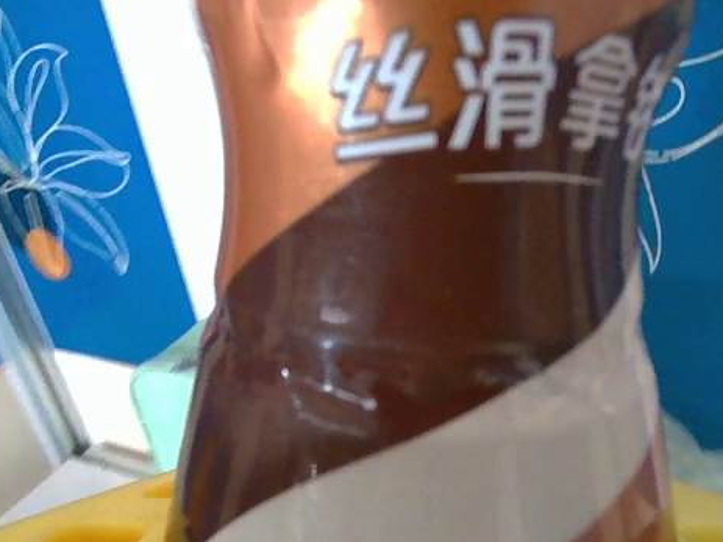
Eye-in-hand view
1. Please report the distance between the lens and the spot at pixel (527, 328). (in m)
0.063 m.
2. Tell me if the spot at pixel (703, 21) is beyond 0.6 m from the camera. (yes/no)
No.
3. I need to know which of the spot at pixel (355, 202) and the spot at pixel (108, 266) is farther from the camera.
The spot at pixel (108, 266).
